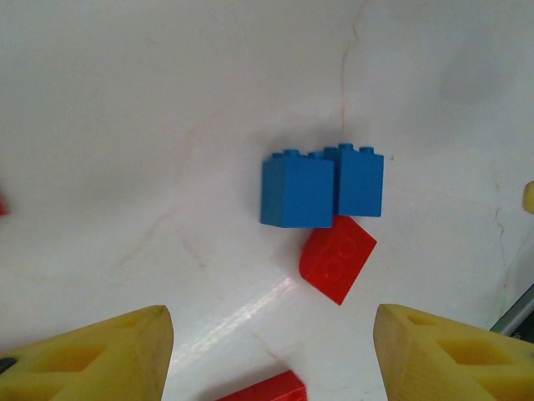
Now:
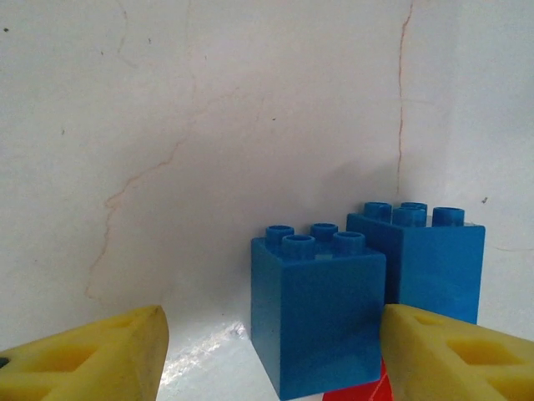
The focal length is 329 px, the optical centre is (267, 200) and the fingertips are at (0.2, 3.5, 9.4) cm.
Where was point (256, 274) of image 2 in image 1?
[265, 180]
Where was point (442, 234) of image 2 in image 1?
[362, 156]
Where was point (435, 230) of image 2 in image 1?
[358, 153]
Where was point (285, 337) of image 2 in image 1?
[285, 196]
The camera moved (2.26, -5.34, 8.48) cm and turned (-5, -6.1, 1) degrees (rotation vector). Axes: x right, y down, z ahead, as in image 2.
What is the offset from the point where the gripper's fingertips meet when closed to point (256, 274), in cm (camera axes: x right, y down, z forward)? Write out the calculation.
In image 1: (265, 180)
Lens distortion: small
With the camera's turn undone = (265, 180) rotated by (5, 6.1, -1) degrees = (300, 150)
Parallax in y = 150 - 274 = -124 px
Pixels from centre = 150 - 200 = -50 px
Depth = (focal length * move down - pixels from centre * move ahead) / parallax = (329 * (-5.34) - (-50) * 8.48) / (-124) = (-1756.86 - (-424)) / (-124) = -1332.86 / (-124) = 10.7 cm
Right of the camera = (x - centre x) * depth / focal length = (256 - 267) * 10.7 / 329 = -0.4 cm
Down from the camera = (y - centre y) * depth / focal length = (274 - 200) * 10.7 / 329 = 2.4 cm
From the fingertips = (right, down, depth) - fingertips = (-0.4, 2.4, 10.7) - (0.2, 3.5, 9.4) = (-0.6, -1.1, 1.3) cm
Is that point where the fingertips would close? no
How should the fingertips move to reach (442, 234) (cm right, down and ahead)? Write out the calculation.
In image 1: (362, 156)
Lens distortion: small
With the camera's turn undone = (362, 156) rotated by (5, 6.1, -1) degrees = (402, 122)
Parallax in y = 122 - 234 = -112 px
Pixels from centre = 122 - 200 = -78 px
Depth = (focal length * move down - pixels from centre * move ahead) / parallax = (329 * (-5.34) - (-78) * 8.48) / (-112) = (-1756.86 - (-661.44)) / (-112) = -1095.42 / (-112) = 9.8 cm
Right of the camera = (x - centre x) * depth / focal length = (442 - 267) * 9.8 / 329 = 5.2 cm
Down from the camera = (y - centre y) * depth / focal length = (234 - 200) * 9.8 / 329 = 1.0 cm
From the fingertips = (right, down, depth) - fingertips = (5.2, 1.0, 9.8) - (0.2, 3.5, 9.4) = (5.0, -2.5, 0.4) cm
Is that point where the fingertips would close? no
